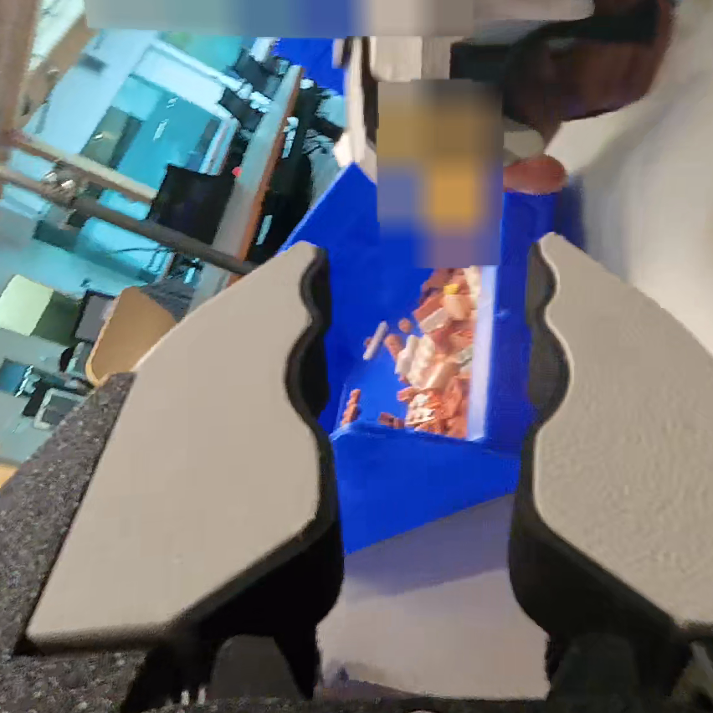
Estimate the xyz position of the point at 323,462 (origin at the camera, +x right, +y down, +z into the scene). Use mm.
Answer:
(-3, 12, 81)

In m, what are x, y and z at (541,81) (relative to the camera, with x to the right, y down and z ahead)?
(0.064, -0.094, 0.215)

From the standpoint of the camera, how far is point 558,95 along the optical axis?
0.218 m

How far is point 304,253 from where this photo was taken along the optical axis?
0.395 ft

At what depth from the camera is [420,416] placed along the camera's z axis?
405 mm

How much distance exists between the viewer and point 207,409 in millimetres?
90

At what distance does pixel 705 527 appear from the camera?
0.069 meters

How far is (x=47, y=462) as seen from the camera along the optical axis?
3.36 inches

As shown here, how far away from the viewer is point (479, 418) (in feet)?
0.879

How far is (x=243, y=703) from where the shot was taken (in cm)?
5.8

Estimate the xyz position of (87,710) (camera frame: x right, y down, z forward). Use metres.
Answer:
(-0.021, 0.029, 0.062)

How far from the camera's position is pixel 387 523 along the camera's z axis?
377 mm
